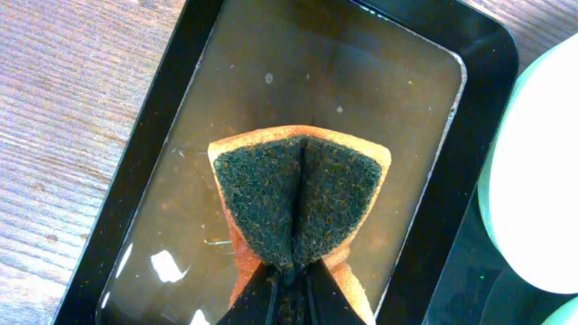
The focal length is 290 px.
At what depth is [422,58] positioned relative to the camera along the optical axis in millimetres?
203

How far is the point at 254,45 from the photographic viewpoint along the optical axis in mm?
185

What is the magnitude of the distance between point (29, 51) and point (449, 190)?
265mm

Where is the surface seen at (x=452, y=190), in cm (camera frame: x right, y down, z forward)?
(10.0, 1.6, 18.1)

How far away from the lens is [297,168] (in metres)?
0.088

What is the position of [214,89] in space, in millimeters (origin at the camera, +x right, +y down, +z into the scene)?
(-48, -46, 182)

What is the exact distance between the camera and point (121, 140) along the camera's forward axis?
17.8cm

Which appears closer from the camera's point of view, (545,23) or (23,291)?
(23,291)

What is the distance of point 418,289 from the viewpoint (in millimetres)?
176

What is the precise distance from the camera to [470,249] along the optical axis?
8.43 inches

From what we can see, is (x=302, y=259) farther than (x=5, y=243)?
No

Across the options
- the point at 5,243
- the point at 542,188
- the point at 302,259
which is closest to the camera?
the point at 302,259

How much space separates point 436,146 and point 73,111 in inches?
9.30

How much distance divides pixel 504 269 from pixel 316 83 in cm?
19.9

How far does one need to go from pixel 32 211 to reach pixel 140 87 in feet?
0.319

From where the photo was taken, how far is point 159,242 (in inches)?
7.17

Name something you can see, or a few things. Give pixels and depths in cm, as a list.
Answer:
- rectangular dark tray [172, 108]: 17.3 cm
- folded orange-and-green sponge [298, 193]: 8.8 cm

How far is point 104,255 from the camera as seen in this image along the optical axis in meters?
0.164
